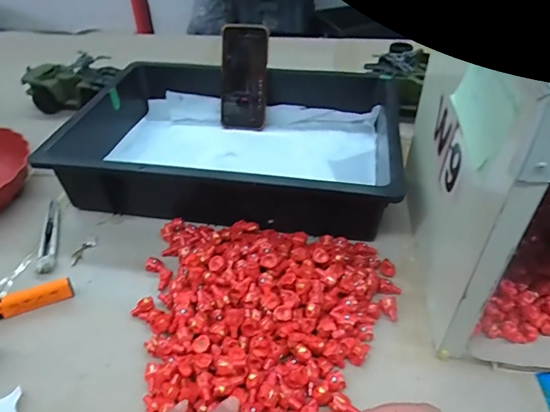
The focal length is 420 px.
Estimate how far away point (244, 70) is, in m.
0.701
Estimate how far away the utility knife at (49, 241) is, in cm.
54.0
